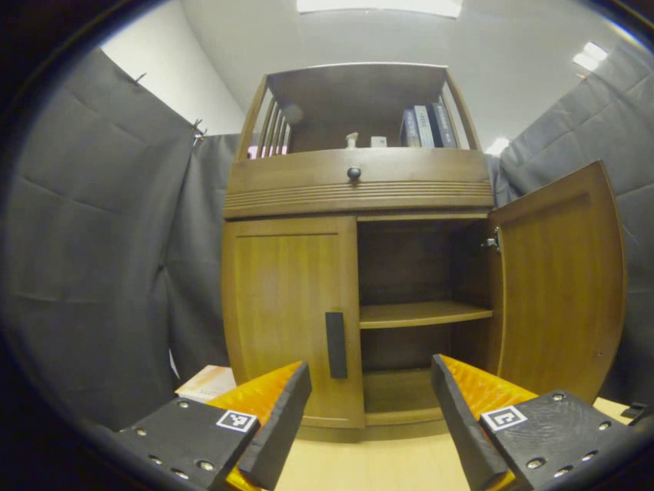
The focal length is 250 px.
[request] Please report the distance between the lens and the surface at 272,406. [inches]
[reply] Its depth is about 3.5 inches.
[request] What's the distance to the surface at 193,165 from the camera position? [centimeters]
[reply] 79.9 centimeters, roughly.
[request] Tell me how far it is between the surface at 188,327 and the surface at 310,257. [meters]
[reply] roughly 0.800 meters
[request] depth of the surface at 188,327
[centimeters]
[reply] Somewhere near 74.0 centimeters.
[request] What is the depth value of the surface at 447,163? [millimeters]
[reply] Approximately 186 millimeters.
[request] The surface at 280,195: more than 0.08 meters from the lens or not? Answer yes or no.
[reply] yes
